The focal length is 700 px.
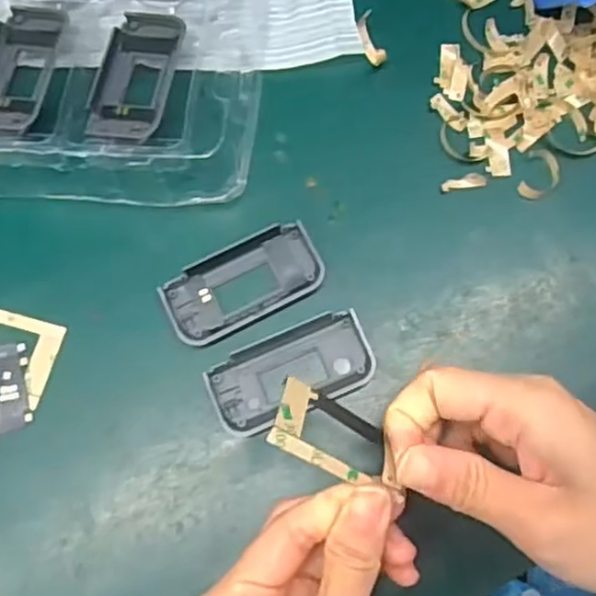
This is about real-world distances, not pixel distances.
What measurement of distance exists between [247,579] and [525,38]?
30.7 cm

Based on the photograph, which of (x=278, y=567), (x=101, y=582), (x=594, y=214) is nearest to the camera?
(x=278, y=567)

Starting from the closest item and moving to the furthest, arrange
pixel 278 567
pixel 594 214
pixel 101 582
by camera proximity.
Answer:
pixel 278 567 → pixel 101 582 → pixel 594 214

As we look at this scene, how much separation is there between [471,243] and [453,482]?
13.7 centimetres

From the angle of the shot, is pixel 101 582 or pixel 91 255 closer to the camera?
pixel 101 582

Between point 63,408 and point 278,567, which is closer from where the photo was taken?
point 278,567

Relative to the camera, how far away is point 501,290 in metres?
0.34

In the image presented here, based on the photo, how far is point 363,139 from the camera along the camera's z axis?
0.36 meters

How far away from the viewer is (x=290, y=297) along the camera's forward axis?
33.8 centimetres

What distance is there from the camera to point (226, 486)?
324 millimetres

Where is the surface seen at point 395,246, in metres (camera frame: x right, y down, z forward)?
(0.050, -0.026, 0.349)

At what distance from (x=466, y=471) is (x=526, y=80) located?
22.1 centimetres

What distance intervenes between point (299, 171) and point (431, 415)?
0.15 metres

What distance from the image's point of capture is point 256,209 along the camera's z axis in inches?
13.97

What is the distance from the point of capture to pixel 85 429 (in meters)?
0.33

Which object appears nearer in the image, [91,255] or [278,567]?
[278,567]

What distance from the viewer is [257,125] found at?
1.176 ft

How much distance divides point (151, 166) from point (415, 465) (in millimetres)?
183

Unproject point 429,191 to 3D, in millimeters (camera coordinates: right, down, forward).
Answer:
(68, -56, 354)

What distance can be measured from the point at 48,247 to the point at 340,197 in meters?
0.15

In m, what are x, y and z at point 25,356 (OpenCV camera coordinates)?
(-0.127, 0.026, 0.339)

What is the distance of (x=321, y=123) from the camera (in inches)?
14.40

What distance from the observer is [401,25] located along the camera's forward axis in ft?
1.24
